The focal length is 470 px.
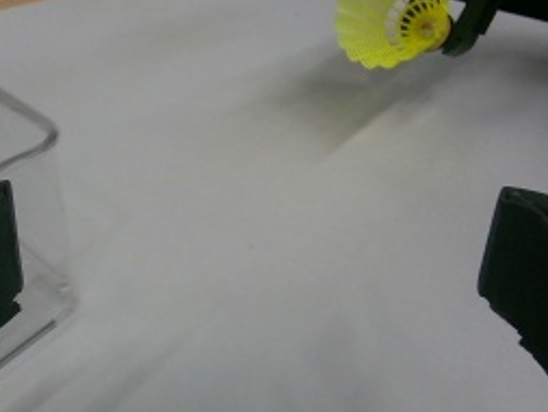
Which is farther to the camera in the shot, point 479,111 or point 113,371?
point 479,111

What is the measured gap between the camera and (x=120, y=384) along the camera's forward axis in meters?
0.16

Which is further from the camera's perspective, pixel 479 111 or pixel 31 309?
pixel 479 111

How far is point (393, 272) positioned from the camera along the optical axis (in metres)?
0.22

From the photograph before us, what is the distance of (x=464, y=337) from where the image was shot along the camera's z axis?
202mm

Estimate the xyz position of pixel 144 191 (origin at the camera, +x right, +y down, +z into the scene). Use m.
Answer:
(-0.066, -0.007, 0.233)

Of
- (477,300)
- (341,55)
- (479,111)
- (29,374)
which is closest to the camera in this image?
(29,374)

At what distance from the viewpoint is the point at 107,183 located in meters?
0.23

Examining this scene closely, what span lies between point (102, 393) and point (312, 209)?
0.441ft

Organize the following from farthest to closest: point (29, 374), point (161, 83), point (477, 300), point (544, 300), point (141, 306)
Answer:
1. point (161, 83)
2. point (477, 300)
3. point (141, 306)
4. point (29, 374)
5. point (544, 300)

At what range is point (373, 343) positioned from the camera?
0.628 ft

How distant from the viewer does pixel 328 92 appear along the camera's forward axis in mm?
348

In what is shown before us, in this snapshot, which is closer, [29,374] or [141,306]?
[29,374]

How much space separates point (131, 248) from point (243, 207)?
6.1 centimetres

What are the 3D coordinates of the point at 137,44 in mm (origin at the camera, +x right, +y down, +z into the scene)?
(-112, -133, 370)

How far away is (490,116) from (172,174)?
237 millimetres

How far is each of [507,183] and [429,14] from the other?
10.7 centimetres

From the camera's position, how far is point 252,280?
0.20 m

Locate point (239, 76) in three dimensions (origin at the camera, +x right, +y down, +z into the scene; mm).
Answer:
(-27, -96, 347)

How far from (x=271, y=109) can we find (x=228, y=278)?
0.15m

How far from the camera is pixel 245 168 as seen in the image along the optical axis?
10.36 inches

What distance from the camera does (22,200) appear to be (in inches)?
5.00

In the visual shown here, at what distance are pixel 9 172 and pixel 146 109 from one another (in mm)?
184
